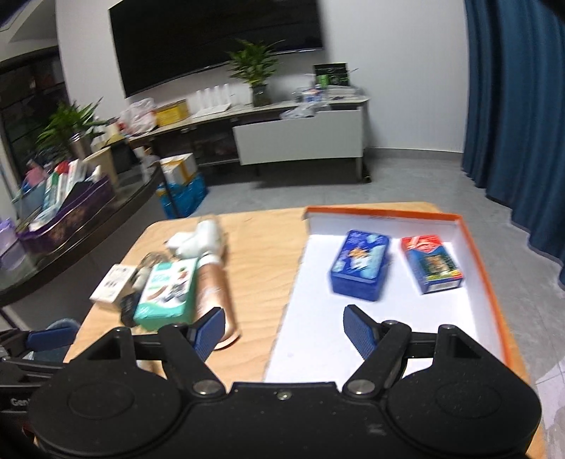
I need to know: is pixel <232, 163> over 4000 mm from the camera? no
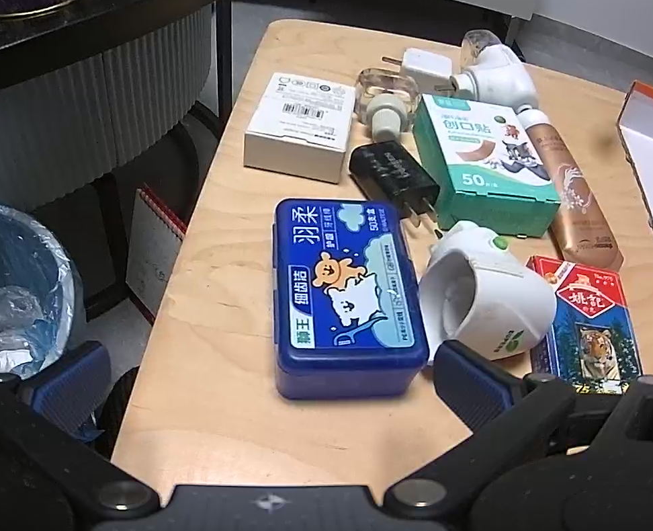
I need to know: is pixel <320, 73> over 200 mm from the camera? yes
